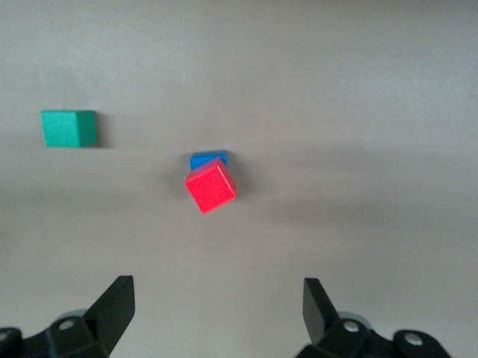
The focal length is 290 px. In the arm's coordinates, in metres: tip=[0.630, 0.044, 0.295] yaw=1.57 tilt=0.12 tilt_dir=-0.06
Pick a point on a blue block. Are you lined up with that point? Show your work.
Blue block: pixel (199, 158)
Spot straight below the gripper: (231, 191)
Error right in the picture ≈ -0.045 m
Error up in the picture ≈ 0.034 m
Picture right, in the arm's axes = (cos(yaw), sin(yaw)) = (cos(1.57), sin(1.57)) = (0.001, 1.000)
Picture up, in the arm's axes = (-sin(yaw), cos(yaw)) = (-1.000, 0.001)
Move = error right × picture right + error up × picture up = -0.045 × (0.001, 1.000) + 0.034 × (-1.000, 0.001) = (-0.034, -0.045) m
Goal = tip + move = (0.630, 0.044) + (-0.034, -0.045) = (0.596, -0.001) m
Distance to move = √((-0.034)² + (-0.045)²) = 0.056 m
Lined up (within 0.02 m)? 0.056 ≥ 0.02, so no
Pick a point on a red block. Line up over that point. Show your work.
Red block: pixel (210, 183)
Spot straight below the gripper: (231, 191)
Error right in the picture ≈ -0.026 m
Error up in the picture ≈ 0.011 m
Picture right, in the arm's axes = (cos(yaw), sin(yaw)) = (cos(1.57), sin(1.57)) = (0.001, 1.000)
Picture up, in the arm's axes = (-sin(yaw), cos(yaw)) = (-1.000, 0.001)
Move = error right × picture right + error up × picture up = -0.026 × (0.001, 1.000) + 0.011 × (-1.000, 0.001) = (-0.011, -0.026) m
Goal = tip + move = (0.630, 0.044) + (-0.011, -0.026) = (0.619, 0.018) m
Distance to move = √((-0.011)² + (-0.026)²) = 0.028 m
Lined up before moving (within 0.02 m)? 0.028 ≥ 0.02, so no
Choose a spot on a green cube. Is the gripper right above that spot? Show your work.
Green cube: pixel (67, 128)
Spot straight below the gripper: (231, 191)
Error right in the picture ≈ -0.221 m
Error up in the picture ≈ 0.077 m
Picture right, in the arm's axes = (cos(yaw), sin(yaw)) = (cos(1.57), sin(1.57)) = (0.001, 1.000)
Picture up, in the arm's axes = (-sin(yaw), cos(yaw)) = (-1.000, 0.001)
Move = error right × picture right + error up × picture up = -0.221 × (0.001, 1.000) + 0.077 × (-1.000, 0.001) = (-0.077, -0.221) m
Goal = tip + move = (0.630, 0.044) + (-0.077, -0.221) = (0.553, -0.177) m
Distance to move = √((-0.077)² + (-0.221)²) = 0.234 m
Lined up (within 0.02 m)? 0.234 ≥ 0.02, so no
